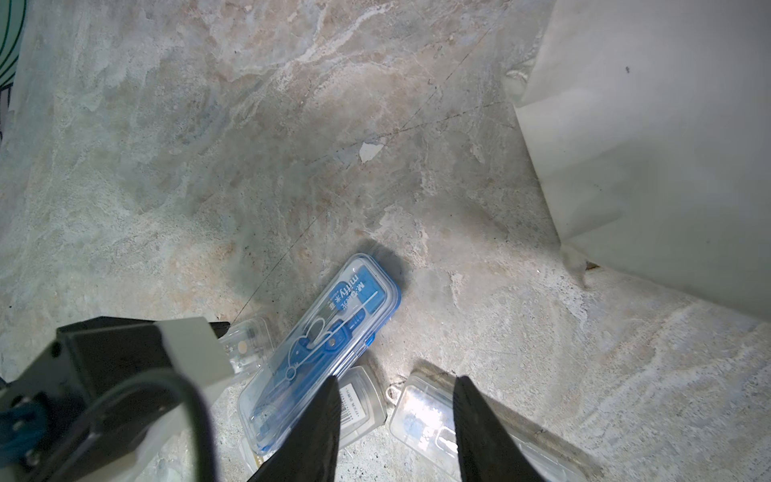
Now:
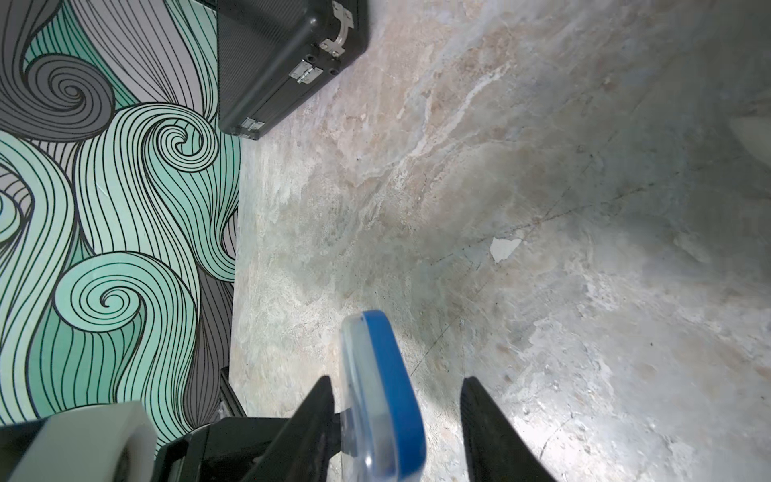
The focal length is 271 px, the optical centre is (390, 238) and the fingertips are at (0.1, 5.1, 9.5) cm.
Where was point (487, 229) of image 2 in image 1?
[359, 135]
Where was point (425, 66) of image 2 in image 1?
out of view
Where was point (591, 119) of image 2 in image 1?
[439, 61]
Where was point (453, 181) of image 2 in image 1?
[335, 91]
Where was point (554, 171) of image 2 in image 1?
[412, 95]
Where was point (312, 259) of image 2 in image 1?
[155, 158]
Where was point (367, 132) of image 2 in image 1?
[251, 26]
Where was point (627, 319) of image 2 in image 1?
[441, 200]
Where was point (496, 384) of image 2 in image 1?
[350, 261]
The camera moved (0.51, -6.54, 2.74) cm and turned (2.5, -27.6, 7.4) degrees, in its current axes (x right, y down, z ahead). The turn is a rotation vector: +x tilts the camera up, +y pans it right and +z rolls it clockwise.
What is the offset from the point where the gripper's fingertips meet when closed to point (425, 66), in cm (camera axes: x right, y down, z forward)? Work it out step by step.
Same point in image 1: out of view, so can't triangulate
Depth ≈ 22.2 cm
Right of the camera ≈ 2.8 cm
Down from the camera ≈ -13.2 cm
Offset = (right, down, depth) − fingertips = (2.8, -13.2, 22.2) − (0.1, 5.1, 9.5) = (2.7, -18.3, 12.7) cm
Between the fingers? no
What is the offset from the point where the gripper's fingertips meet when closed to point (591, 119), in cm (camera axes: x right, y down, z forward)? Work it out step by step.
Same point in image 1: (439, 61)
Lens distortion: small, but non-square pixels can throw off triangulation
Depth ≈ 14.4 cm
Right of the camera ≈ 10.7 cm
Down from the camera ≈ -5.9 cm
Offset = (right, down, depth) − fingertips = (10.7, -5.9, 14.4) − (0.1, 5.1, 9.5) = (10.6, -11.0, 4.9) cm
Between the fingers? no
